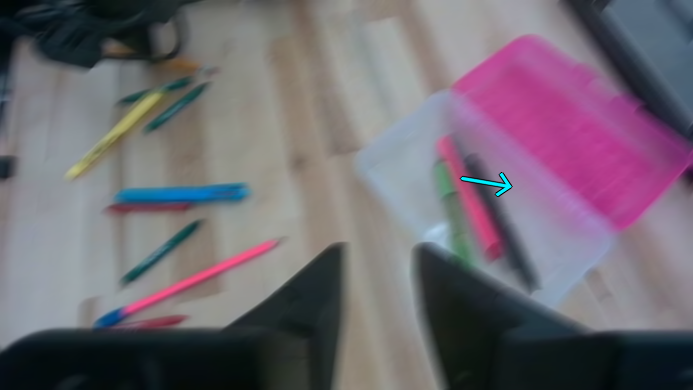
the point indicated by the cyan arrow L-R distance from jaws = 157 mm to the right
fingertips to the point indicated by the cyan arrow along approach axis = 248 mm
